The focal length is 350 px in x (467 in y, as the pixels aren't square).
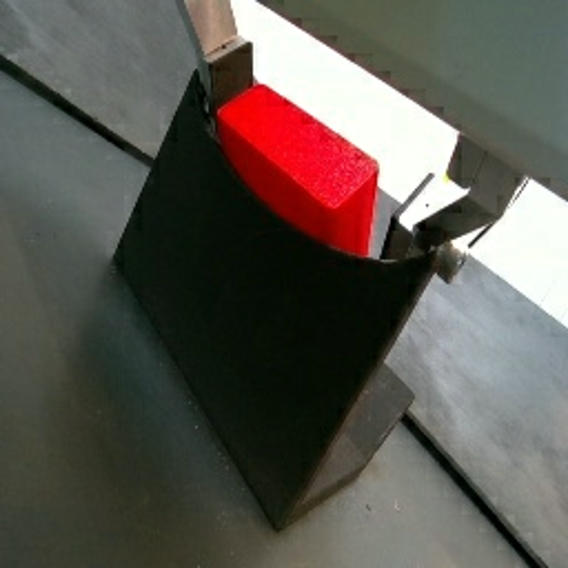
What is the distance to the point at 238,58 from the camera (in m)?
0.182

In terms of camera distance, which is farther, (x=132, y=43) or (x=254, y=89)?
(x=132, y=43)

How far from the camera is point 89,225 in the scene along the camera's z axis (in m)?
0.171

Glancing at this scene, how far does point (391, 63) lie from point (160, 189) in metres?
0.102

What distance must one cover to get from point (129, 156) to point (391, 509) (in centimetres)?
33.1

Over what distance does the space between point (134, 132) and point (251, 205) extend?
0.295 metres

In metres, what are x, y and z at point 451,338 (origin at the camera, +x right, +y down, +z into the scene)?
(0.172, 0.038, 0.341)

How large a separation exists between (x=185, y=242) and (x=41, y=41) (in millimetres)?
263

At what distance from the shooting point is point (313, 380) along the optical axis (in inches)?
4.07

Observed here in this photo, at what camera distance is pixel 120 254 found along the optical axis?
0.160m

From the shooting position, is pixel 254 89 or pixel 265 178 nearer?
pixel 265 178

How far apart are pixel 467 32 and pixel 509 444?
290mm

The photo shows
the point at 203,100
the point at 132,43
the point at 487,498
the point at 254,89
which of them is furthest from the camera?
the point at 132,43

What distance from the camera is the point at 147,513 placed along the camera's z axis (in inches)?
3.10

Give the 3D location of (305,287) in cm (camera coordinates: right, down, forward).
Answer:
(0.9, 0.0, 10.8)

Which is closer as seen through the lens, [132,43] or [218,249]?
[218,249]

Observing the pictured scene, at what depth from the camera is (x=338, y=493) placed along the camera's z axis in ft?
0.463

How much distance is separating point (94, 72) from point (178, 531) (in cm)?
35.2

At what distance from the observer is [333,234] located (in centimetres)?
11.0

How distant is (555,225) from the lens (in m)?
0.460

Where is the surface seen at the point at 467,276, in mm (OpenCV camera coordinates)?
(215, -9, 391)

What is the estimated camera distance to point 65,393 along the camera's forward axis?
87 millimetres

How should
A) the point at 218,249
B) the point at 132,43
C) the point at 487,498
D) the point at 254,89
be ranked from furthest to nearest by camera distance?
the point at 132,43 → the point at 487,498 → the point at 254,89 → the point at 218,249
